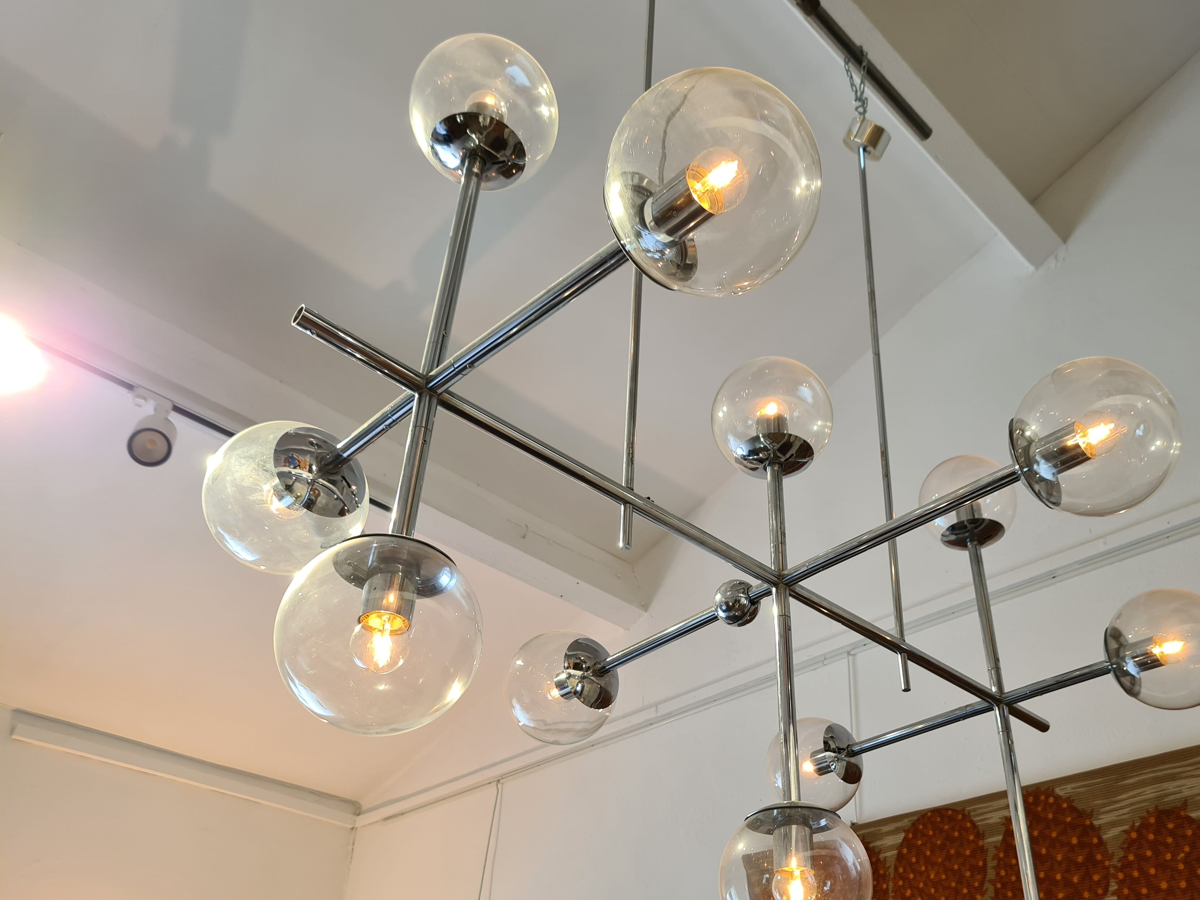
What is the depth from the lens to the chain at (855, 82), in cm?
204.4
